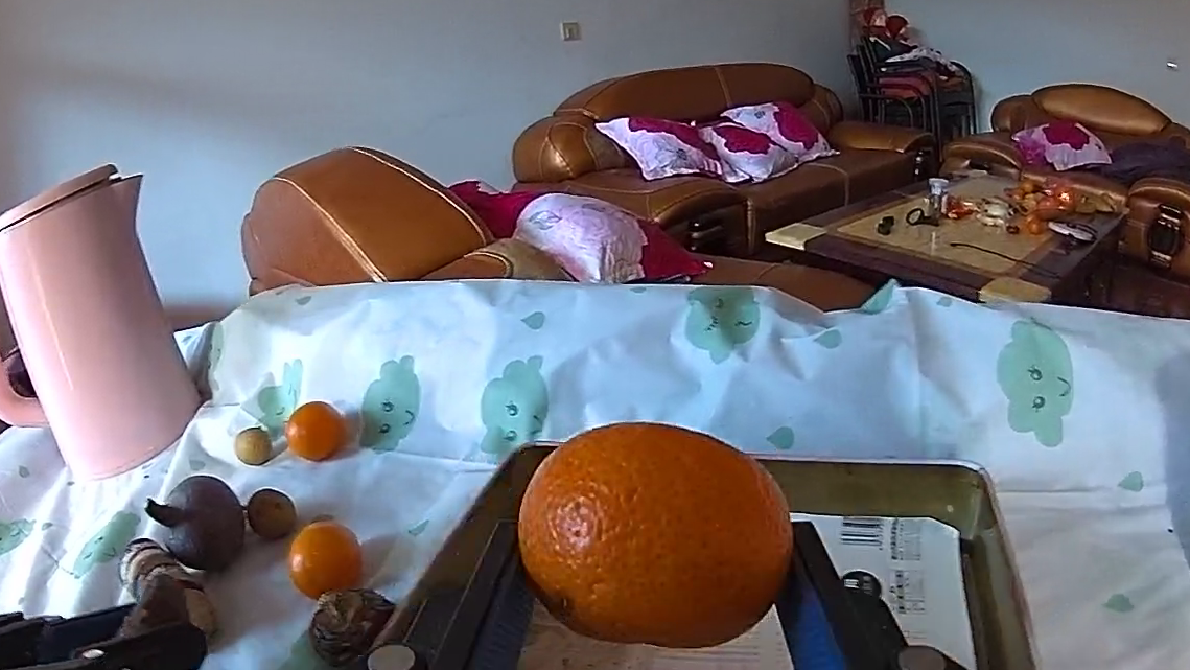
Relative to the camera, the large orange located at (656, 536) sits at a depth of 3.7 inches.
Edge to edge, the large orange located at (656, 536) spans 1.8 inches.
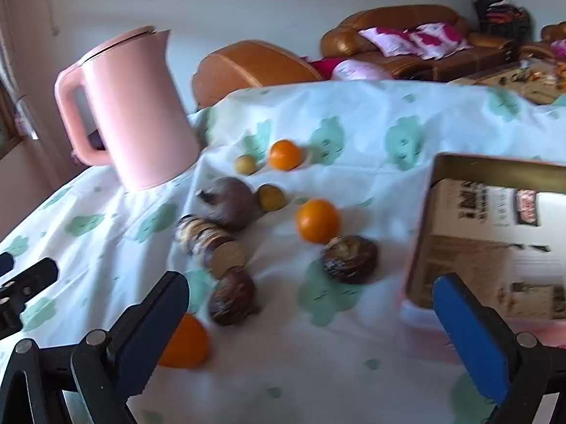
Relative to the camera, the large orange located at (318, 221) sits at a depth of 8.8 inches.
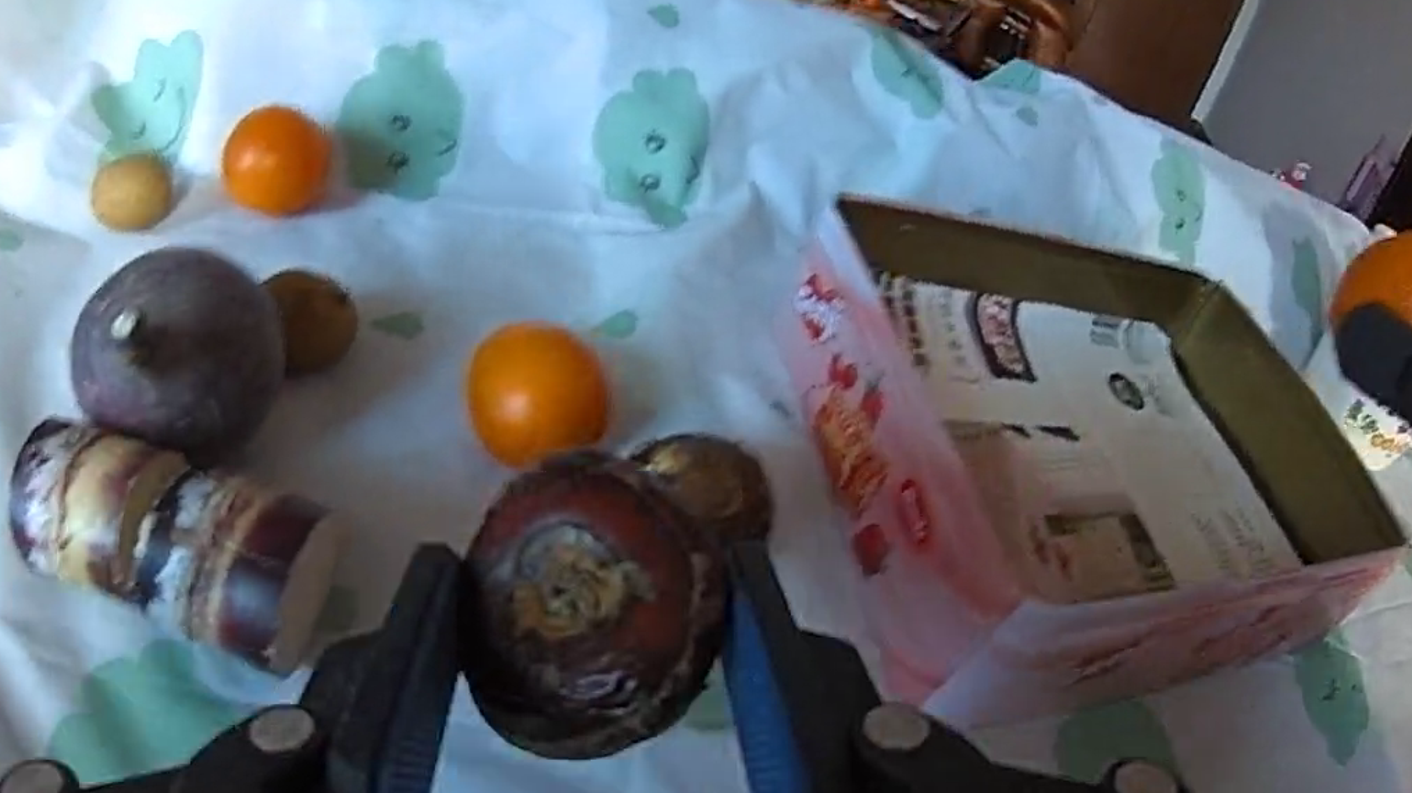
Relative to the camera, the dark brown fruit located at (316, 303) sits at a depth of 8.2 inches.
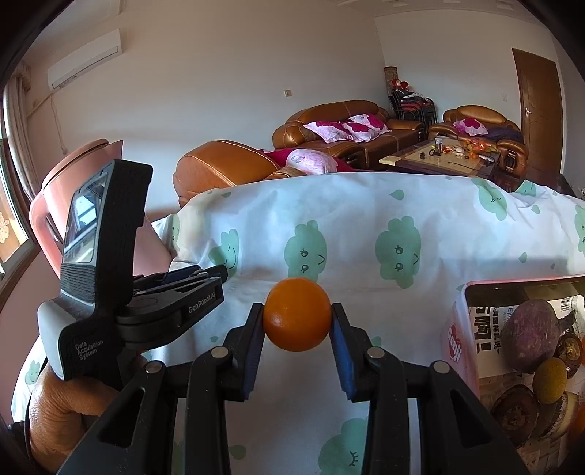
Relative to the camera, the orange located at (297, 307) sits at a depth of 4.1 inches.
